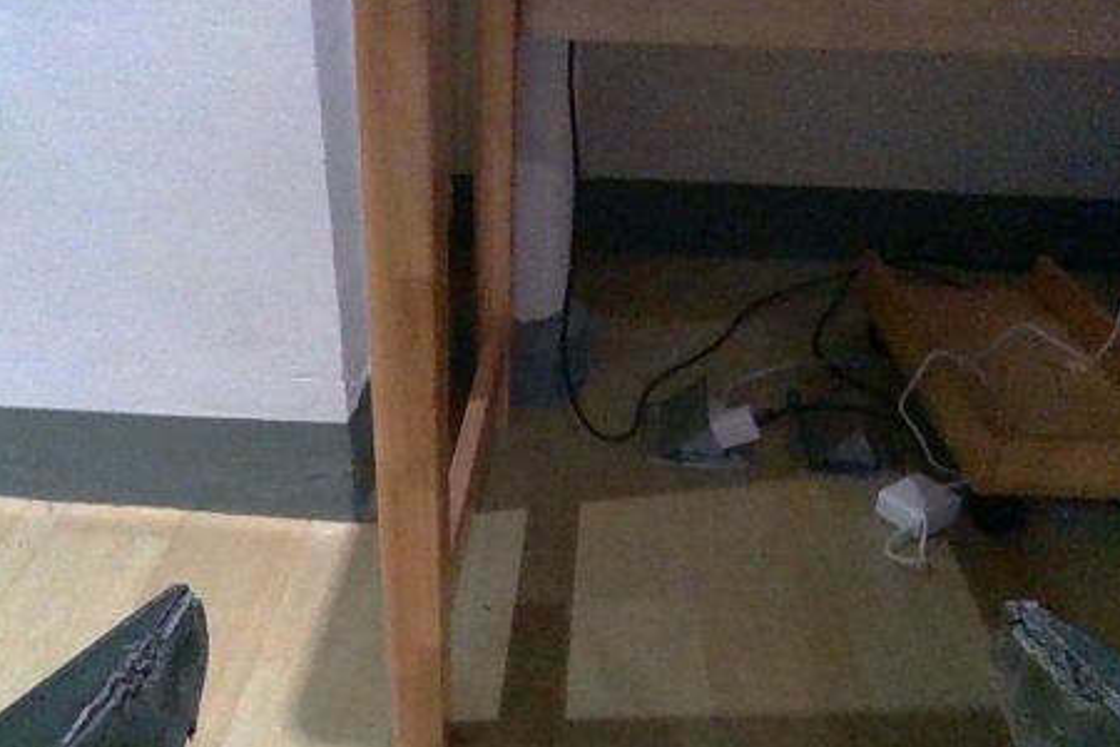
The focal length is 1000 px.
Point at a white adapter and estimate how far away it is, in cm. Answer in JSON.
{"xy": [917, 501], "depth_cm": 93.5}
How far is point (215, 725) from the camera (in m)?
0.730
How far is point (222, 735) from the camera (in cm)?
72.1
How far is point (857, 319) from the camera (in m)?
1.303
